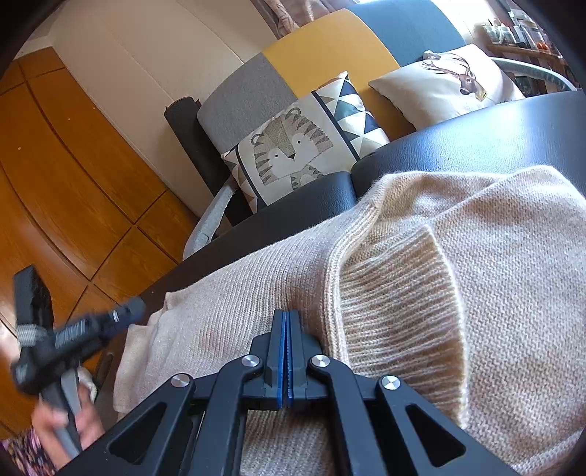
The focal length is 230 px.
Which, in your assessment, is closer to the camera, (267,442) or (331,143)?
(267,442)

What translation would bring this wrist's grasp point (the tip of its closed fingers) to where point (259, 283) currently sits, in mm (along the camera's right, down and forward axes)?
(-19, -19, 14)

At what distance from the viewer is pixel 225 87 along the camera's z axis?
25.81 inches

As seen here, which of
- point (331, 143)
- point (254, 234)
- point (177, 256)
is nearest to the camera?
point (254, 234)

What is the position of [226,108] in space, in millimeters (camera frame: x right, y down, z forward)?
(-235, -559, 695)

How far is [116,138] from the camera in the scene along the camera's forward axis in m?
0.885

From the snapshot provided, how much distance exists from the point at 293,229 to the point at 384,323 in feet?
0.548

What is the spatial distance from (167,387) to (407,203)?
156mm

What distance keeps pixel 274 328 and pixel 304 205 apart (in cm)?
18.9

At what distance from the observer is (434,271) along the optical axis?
83 mm

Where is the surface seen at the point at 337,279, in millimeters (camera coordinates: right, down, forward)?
(24, 11, 106)

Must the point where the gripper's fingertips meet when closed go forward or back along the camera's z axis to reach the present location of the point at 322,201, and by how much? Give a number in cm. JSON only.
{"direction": "forward", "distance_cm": 11.4}

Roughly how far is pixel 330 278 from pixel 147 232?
3.675ft

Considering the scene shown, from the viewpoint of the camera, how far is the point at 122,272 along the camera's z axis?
77.5 cm

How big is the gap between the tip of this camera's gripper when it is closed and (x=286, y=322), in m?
0.023

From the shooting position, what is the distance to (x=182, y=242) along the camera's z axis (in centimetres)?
113.7

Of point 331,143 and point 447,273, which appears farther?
point 331,143

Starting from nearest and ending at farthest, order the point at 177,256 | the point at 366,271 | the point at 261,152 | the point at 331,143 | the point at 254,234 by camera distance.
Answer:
1. the point at 366,271
2. the point at 254,234
3. the point at 331,143
4. the point at 261,152
5. the point at 177,256

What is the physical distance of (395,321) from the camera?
0.284 ft

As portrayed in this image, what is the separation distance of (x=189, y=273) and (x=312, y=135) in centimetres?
50.0

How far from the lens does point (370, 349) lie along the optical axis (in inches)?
3.42

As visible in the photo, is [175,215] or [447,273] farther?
[175,215]

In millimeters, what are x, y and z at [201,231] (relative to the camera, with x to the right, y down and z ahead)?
(-236, -67, 583)

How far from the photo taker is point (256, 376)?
7.2 centimetres

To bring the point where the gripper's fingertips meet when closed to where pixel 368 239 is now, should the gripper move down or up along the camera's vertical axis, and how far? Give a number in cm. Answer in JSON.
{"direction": "up", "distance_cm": 4.6}

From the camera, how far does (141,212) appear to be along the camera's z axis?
0.960m
